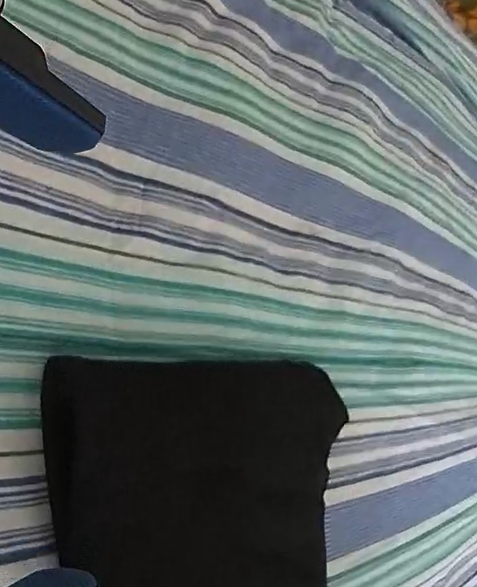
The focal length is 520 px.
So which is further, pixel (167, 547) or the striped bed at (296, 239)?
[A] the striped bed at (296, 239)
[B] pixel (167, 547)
[A]
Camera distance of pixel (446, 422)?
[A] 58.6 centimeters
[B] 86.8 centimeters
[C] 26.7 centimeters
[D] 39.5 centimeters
[A]
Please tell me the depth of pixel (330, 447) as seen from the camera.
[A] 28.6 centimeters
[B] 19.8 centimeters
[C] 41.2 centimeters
[C]
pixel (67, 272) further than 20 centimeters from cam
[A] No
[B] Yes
[B]
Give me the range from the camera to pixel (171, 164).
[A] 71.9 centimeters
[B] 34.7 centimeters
[B]
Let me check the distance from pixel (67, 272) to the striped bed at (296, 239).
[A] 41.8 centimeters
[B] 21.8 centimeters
[B]
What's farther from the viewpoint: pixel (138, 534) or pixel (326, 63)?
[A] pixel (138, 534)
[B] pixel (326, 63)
[B]
